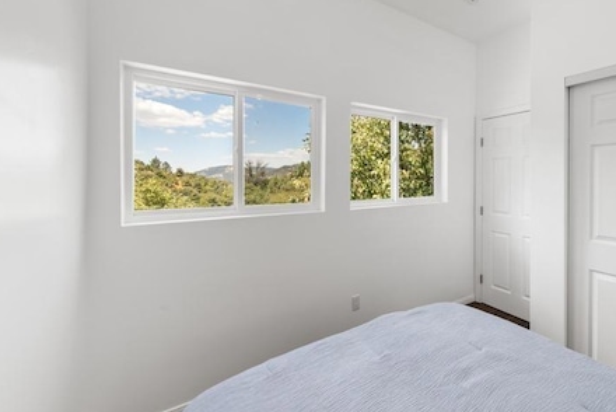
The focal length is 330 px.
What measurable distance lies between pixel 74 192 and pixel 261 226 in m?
0.93

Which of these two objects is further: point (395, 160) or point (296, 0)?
point (395, 160)

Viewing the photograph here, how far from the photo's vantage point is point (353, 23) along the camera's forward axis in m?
2.35

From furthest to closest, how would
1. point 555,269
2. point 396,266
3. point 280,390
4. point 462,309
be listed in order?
1. point 396,266
2. point 555,269
3. point 462,309
4. point 280,390

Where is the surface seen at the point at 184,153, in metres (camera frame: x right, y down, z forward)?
(-0.71, -0.32, 2.07)

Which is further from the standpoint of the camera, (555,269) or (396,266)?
(396,266)

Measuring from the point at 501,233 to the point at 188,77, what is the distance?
2975 mm

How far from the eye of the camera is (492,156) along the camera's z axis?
2.99m

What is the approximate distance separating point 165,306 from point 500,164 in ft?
9.73

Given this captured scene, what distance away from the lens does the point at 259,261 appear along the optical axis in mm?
2169

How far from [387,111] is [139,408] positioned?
8.23 ft

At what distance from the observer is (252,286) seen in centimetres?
216

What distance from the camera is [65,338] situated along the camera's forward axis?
1.45 m

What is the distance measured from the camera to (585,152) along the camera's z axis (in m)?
1.73

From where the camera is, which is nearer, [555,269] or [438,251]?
[555,269]

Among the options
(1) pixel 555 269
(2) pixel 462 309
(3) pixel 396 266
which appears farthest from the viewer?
(3) pixel 396 266

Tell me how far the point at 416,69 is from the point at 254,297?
2.26 m

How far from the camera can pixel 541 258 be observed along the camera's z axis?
199 centimetres

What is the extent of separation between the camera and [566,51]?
1.72m

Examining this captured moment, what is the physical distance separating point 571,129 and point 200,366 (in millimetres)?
2667

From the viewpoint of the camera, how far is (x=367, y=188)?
106 inches

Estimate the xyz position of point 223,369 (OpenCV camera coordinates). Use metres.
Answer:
(-0.46, 0.95, 2.12)

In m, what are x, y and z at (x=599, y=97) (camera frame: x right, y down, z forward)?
(1.75, -0.65, 1.63)
